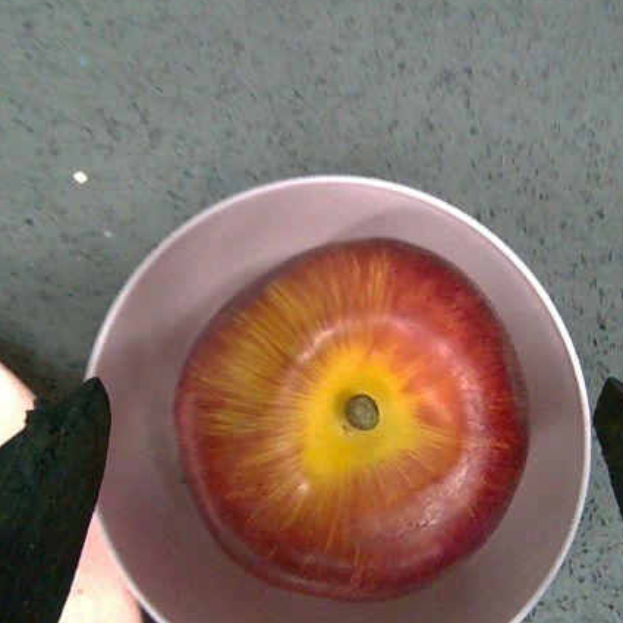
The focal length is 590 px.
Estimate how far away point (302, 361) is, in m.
0.11
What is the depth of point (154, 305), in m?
0.15
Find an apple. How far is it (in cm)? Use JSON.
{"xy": [352, 422], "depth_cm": 11.1}
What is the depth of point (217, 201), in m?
0.20
